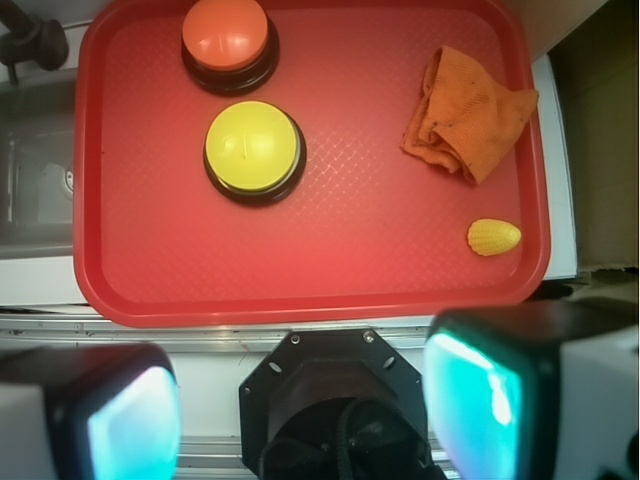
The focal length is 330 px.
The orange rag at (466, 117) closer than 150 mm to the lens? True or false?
false

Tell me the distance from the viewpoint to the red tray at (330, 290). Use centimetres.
28.7 cm.

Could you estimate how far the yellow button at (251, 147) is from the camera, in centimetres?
I'd say 25.3 cm.

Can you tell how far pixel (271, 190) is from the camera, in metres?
Maybe 0.265 m.

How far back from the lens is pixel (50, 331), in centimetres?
Approximately 28.1 cm.

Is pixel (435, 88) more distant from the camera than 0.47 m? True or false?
false

